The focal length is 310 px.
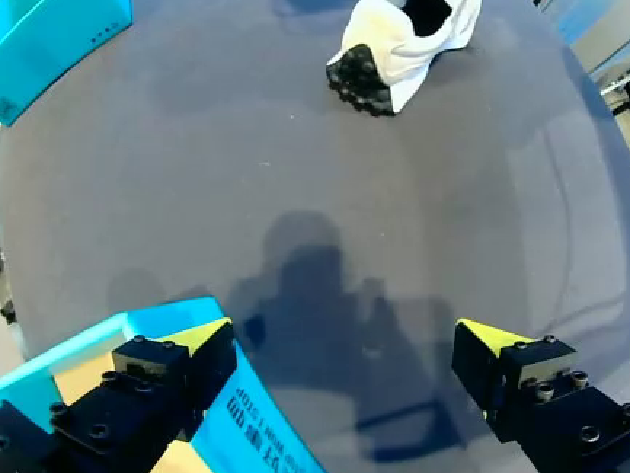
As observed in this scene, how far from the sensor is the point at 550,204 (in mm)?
286

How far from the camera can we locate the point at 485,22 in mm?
313

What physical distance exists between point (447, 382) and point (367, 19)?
361mm

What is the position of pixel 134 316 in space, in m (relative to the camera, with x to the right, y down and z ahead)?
(-0.101, 0.046, 0.146)

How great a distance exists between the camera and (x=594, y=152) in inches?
11.50

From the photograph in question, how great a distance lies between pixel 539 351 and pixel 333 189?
242mm

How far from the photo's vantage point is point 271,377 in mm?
272

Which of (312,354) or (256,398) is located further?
(312,354)

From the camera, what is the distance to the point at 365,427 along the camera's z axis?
26.5 cm

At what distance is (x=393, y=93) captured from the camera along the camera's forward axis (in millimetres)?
280

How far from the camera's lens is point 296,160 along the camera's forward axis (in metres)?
0.29

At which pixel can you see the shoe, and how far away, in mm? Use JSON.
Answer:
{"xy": [386, 32], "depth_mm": 226}

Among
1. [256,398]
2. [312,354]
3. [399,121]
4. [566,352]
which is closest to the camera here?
[566,352]

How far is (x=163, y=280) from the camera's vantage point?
0.28m

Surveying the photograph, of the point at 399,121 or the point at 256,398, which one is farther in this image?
the point at 399,121

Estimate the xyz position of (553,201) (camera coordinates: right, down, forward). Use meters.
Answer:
(0.284, -0.036, 0.286)

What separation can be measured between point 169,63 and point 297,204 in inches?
9.77

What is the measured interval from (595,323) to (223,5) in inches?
26.24
